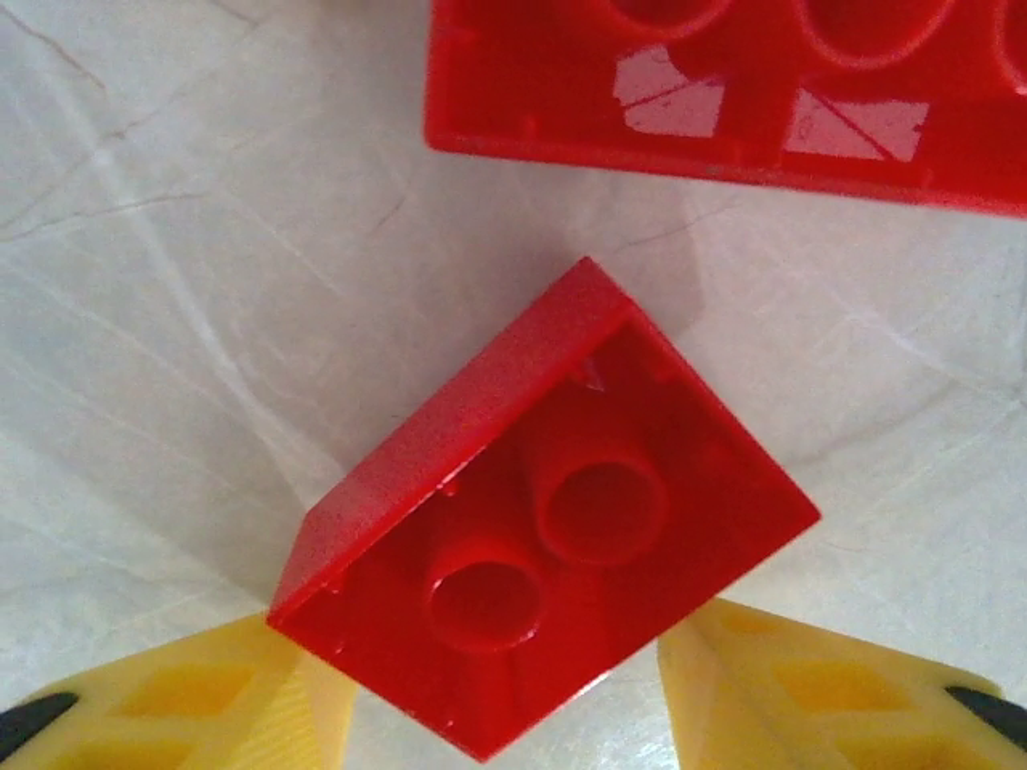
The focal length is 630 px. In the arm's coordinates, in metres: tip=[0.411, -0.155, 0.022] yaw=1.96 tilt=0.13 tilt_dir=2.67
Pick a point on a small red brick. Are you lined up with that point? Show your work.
Small red brick: at (546, 562)
Spot straight below the gripper: (509, 625)
Offset right in the image ~ 0.002 m
Offset up in the image ~ 0.024 m
Image right, in the arm's axes = (cos(yaw), sin(yaw)) = (cos(1.96), sin(1.96)) = (-0.379, 0.925)
Image up, in the arm's axes = (-sin(yaw), cos(yaw)) = (-0.925, -0.379)
Move = offset right * image right + offset up * image up = 0.002 * (-0.379, 0.925) + 0.024 * (-0.925, -0.379) = (-0.023, -0.007) m
New position = tip + move = (0.411, -0.155) + (-0.023, -0.007) = (0.388, -0.162) m
Length of the move = sqrt((-0.023)**2 + (-0.007)**2) = 0.024 m
Lined up (within 0.02 m)? 0.024 >= 0.02, so no
